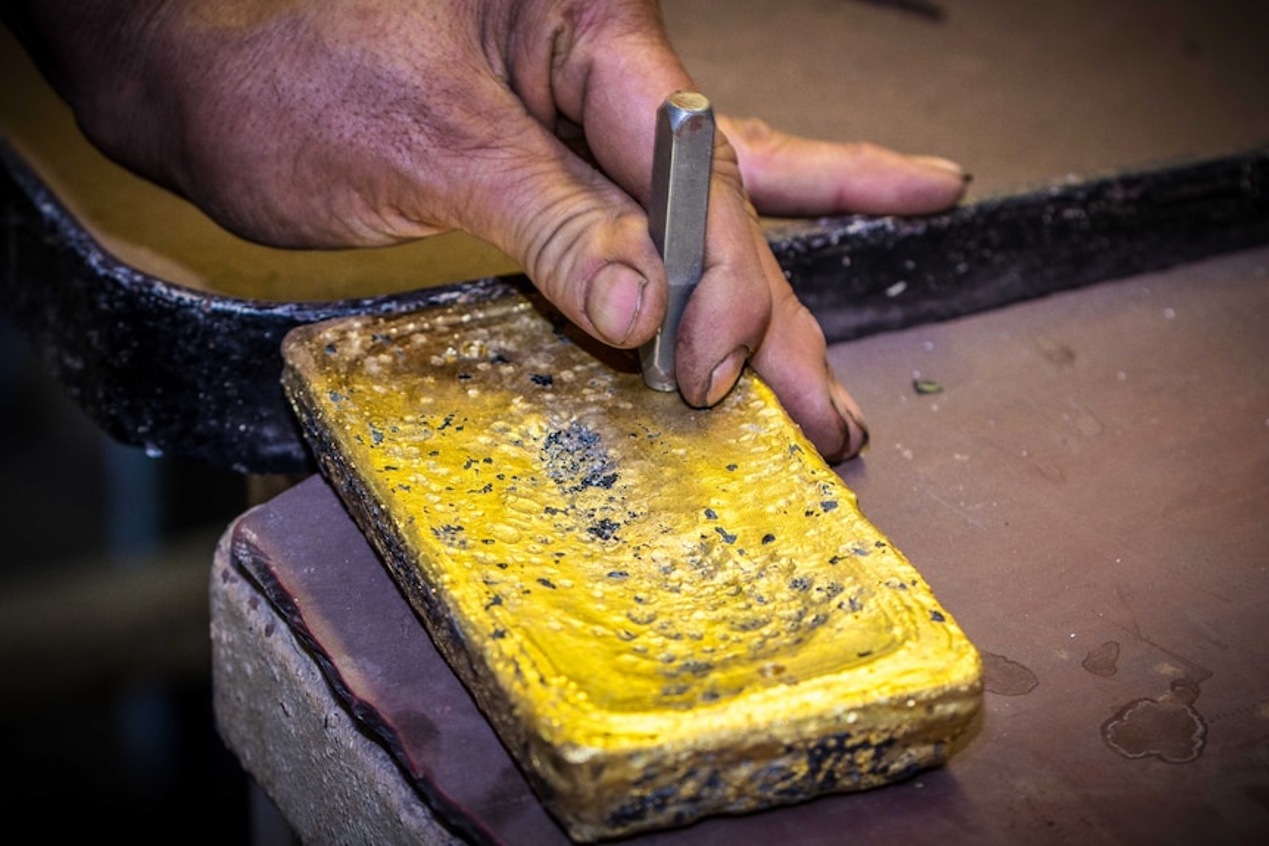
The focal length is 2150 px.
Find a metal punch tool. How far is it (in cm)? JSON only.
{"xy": [677, 215], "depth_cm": 45.6}
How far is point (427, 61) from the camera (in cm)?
50.3
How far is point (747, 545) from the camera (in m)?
0.439
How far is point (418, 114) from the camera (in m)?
0.502
